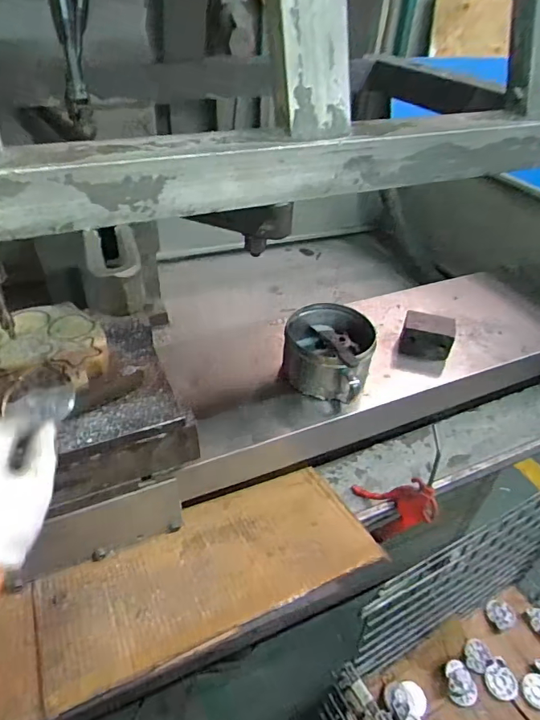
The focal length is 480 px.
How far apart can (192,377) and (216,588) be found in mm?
295

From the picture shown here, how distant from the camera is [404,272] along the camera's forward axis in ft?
3.851

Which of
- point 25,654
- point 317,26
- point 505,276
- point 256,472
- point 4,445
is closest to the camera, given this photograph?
point 317,26

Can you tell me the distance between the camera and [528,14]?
0.401m

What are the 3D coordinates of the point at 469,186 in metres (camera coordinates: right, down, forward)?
(0.501, -0.435, 1.194)

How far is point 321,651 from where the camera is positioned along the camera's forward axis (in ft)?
3.766

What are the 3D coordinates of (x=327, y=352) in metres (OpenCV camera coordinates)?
(0.090, -0.012, 0.747)

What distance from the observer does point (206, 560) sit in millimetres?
588

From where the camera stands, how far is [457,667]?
1.073m

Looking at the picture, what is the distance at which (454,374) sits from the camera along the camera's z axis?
0.781 metres

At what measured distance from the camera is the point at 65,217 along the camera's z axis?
0.287 m

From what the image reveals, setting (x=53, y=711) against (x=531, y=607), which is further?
(x=531, y=607)

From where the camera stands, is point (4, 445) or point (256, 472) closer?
point (4, 445)

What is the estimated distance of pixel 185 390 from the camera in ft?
2.251

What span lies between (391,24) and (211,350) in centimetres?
119.2

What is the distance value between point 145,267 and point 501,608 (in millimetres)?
1192

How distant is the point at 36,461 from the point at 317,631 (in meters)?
1.021

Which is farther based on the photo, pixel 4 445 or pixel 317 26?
pixel 4 445

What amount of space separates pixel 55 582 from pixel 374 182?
0.556 m

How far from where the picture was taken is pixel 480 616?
45.03 inches

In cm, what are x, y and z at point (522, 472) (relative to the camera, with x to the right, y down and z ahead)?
(96.0, 42.6, 180.6)

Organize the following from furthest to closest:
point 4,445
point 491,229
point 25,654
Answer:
1. point 491,229
2. point 25,654
3. point 4,445

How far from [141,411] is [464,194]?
1043mm
